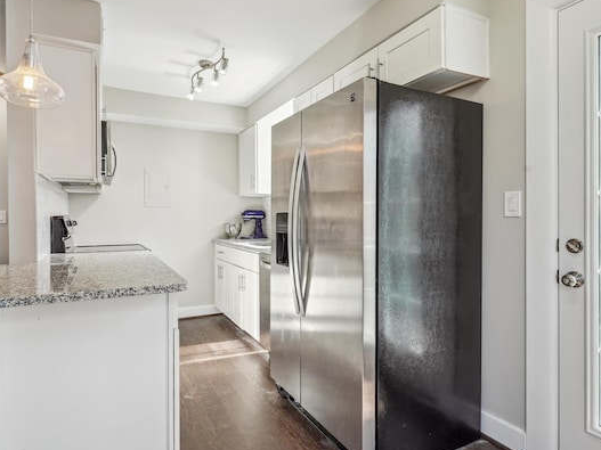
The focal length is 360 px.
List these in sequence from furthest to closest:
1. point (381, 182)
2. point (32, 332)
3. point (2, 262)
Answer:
1. point (2, 262)
2. point (381, 182)
3. point (32, 332)

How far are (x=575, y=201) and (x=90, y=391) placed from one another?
2122 mm

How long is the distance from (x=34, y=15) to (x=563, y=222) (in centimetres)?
294

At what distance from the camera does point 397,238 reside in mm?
1653

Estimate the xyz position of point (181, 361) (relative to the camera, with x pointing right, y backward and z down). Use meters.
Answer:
(-0.96, -2.87, 1.10)

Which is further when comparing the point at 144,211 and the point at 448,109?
the point at 144,211

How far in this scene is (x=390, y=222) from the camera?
1.63 metres

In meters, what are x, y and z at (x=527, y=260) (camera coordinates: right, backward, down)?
(1.06, -1.77, 0.17)

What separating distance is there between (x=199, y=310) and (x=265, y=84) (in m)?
2.63

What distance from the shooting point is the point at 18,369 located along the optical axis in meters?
1.23

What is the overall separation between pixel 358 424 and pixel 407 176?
113 cm

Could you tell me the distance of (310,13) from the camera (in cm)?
236

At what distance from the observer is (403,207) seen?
167 centimetres

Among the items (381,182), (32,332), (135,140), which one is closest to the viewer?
(32,332)

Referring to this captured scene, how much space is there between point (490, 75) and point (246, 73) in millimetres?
2105

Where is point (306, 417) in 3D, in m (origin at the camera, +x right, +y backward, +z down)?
(0.03, -2.07, 1.10)

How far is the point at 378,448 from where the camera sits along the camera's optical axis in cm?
159

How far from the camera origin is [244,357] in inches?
118

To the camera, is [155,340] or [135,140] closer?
[155,340]

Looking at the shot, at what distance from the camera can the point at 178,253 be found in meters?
4.14

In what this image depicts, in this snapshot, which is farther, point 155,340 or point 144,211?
point 144,211

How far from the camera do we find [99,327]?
4.39 ft

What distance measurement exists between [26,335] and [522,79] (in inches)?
93.2
